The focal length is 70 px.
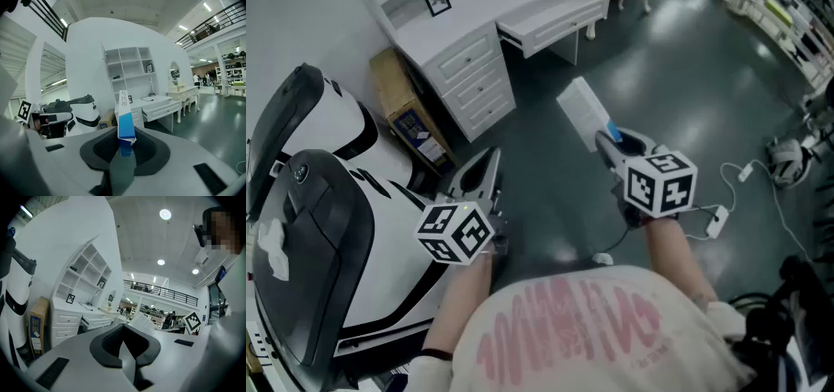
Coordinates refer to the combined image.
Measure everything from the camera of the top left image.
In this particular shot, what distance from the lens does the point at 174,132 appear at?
1056 millimetres

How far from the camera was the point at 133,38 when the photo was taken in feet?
4.270

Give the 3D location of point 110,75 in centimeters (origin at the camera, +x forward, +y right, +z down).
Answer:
(136.3, -28.1, -49.4)

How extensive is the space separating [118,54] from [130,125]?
5.104ft

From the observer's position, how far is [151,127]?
4.876 ft

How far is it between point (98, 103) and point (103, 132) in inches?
59.01

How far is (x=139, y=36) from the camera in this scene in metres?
1.302

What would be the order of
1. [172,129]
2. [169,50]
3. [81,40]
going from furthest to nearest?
1. [169,50]
2. [81,40]
3. [172,129]

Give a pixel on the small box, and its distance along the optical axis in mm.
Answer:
(124, 113), 115 mm

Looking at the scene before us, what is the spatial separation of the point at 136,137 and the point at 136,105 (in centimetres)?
95.2

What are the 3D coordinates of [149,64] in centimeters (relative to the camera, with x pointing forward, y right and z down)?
(127.5, 57.6, -74.0)

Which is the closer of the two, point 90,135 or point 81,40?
point 90,135

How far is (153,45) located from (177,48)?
1.030 metres

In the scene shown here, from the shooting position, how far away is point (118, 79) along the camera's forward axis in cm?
121.0

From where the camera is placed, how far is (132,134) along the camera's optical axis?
0.280ft

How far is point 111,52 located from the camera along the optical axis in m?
1.211

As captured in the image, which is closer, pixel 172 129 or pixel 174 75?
pixel 172 129

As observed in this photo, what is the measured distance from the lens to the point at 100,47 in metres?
1.313
